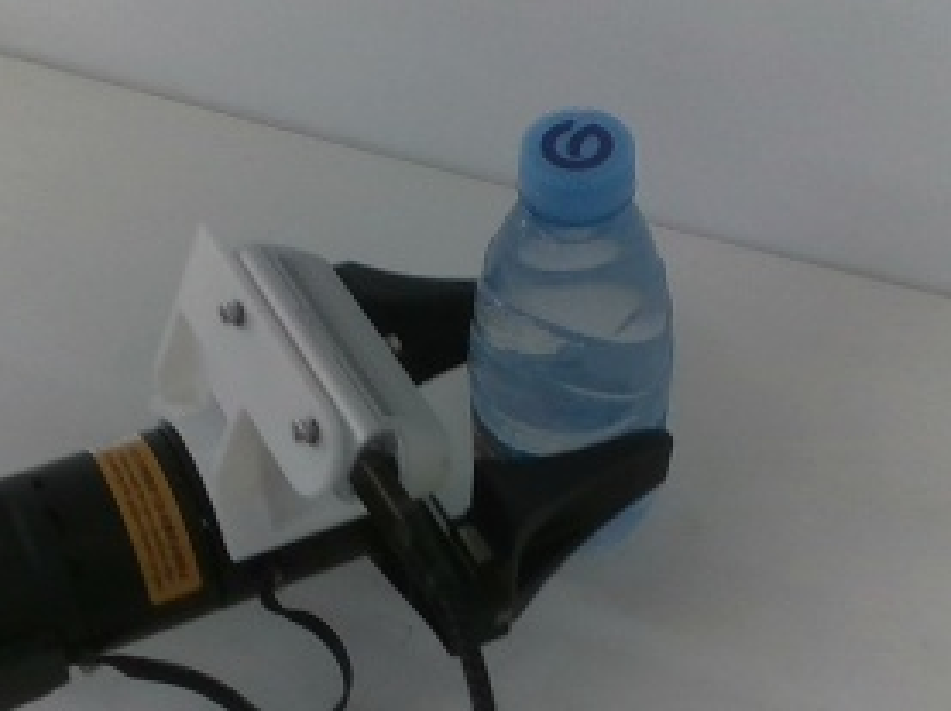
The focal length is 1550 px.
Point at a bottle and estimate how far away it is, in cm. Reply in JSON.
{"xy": [568, 358], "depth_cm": 44.5}
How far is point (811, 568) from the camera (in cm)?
52.9
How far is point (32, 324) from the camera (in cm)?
61.1
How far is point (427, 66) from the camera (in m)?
0.62
